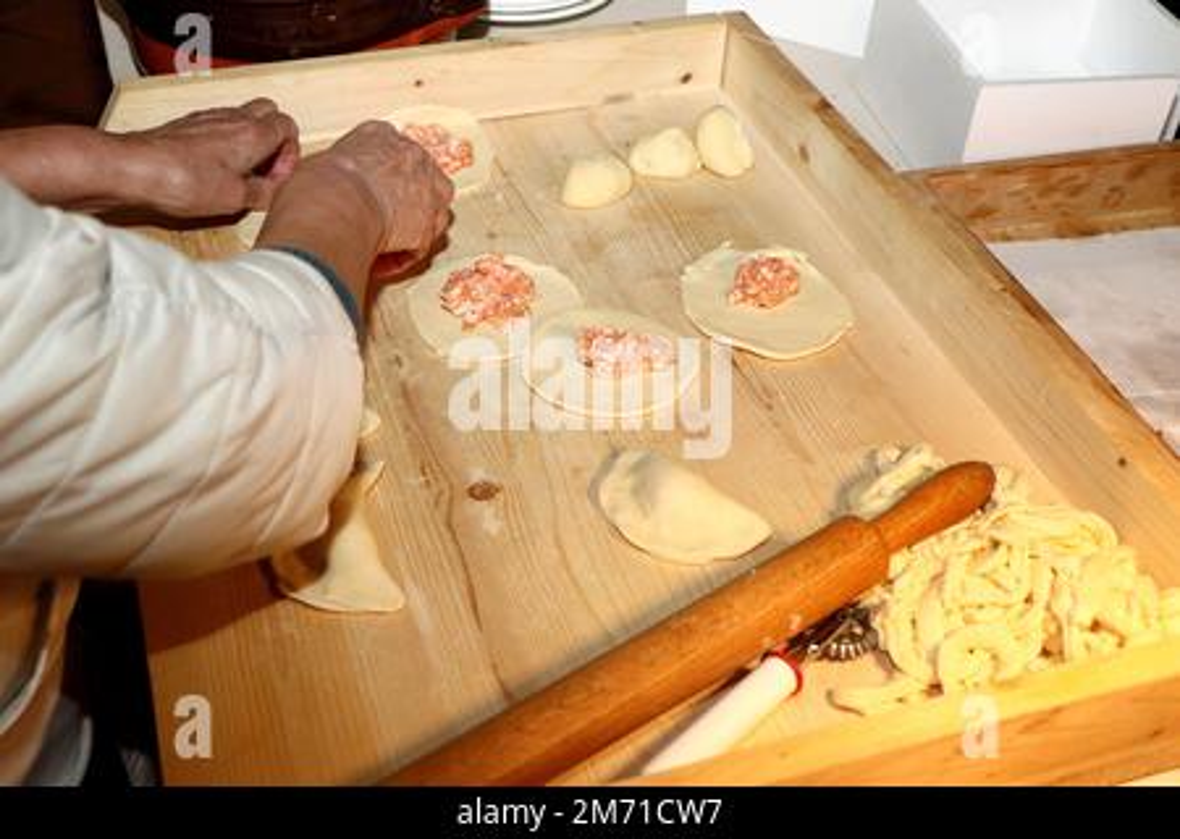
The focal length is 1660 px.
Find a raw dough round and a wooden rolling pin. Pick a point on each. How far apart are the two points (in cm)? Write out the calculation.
Raw dough round: at (774, 323), depth: about 104.7 cm
Wooden rolling pin: at (696, 643), depth: about 78.9 cm
Offset across the image: about 18.0 cm
Depth offset = 104.7 - 78.9 = 25.8 cm
Total distance = sqrt(offset across the image^2 + depth offset^2) = sqrt(18.0^2 + 25.8^2) = 31.5 cm
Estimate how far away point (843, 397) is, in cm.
100.4
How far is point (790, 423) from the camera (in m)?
0.987
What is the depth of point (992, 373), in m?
0.973
